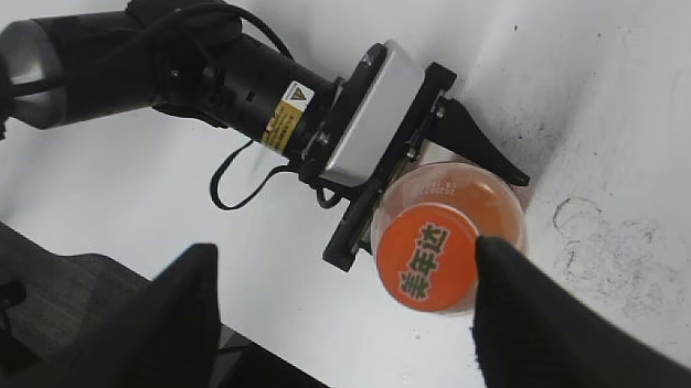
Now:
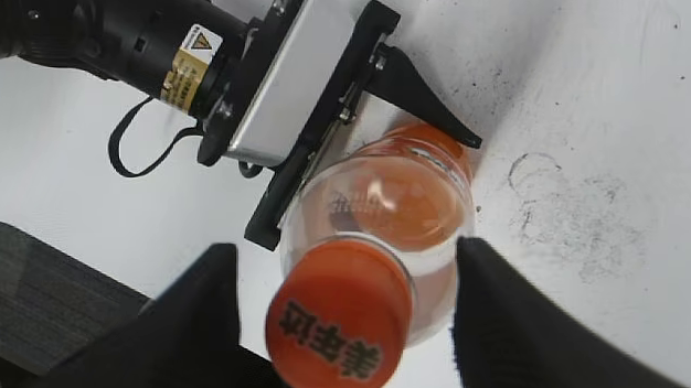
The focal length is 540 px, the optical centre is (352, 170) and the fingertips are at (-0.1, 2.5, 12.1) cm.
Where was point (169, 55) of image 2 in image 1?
[272, 105]
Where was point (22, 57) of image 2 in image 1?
[156, 108]
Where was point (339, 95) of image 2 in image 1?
[406, 139]
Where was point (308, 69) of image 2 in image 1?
[388, 109]
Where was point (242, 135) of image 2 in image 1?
[337, 157]
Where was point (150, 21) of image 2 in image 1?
[259, 79]
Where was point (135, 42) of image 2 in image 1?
[247, 95]
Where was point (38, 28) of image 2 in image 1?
[174, 83]
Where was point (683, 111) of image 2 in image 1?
out of view
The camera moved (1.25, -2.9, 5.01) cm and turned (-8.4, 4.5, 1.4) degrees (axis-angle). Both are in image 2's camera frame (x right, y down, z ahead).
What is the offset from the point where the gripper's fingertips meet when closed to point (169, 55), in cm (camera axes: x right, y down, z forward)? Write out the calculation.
Same point in image 1: (272, 105)
Lens distortion: small
With the camera's turn undone = (272, 105) rotated by (8.4, -4.5, -1.4) degrees = (222, 24)
Parallax in x = 222 − 169 = 53 px
Pixels from centre = 222 − 352 = -130 px
Depth = (focal length × move right − pixels from centre × move ahead) ÷ parallax = (540 × 1.25 − (-130) × 5.01) ÷ 53 = (675 − (-651.3)) ÷ 53 = 1326.3 ÷ 53 = 25.0 cm
Right of the camera = (x − centre x) × depth ÷ focal length = (169 − 352) × 25.0 ÷ 540 = -8.5 cm
Down from the camera = (y − centre y) × depth ÷ focal length = (55 − 170) × 25.0 ÷ 540 = -5.3 cm
From the fingertips = (right, down, depth) − fingertips = (-8.5, -5.3, 25.0) − (-0.1, 2.5, 12.1) = (-8.4, -7.8, 12.9) cm
Between the fingers? no
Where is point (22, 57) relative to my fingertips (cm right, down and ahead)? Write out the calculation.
Same point in image 1: (156, 108)
Lens distortion: small
With the camera's turn undone = (156, 108) rotated by (8.4, -4.5, -1.4) degrees = (97, 28)
Parallax in x = 97 − 22 = 75 px
Pixels from centre = 97 − 352 = -255 px
Depth = (focal length × move right − pixels from centre × move ahead) ÷ parallax = (540 × 1.25 − (-255) × 5.01) ÷ 75 = (675 − (-1277.55)) ÷ 75 = 1952.55 ÷ 75 = 26.0 cm
Right of the camera ≈ -15.7 cm
Down from the camera ≈ -5.4 cm
From the fingertips = (right, down, depth) − fingertips = (-15.7, -5.4, 26.0) − (-0.1, 2.5, 12.1) = (-15.6, -7.9, 13.9) cm
Between the fingers? no
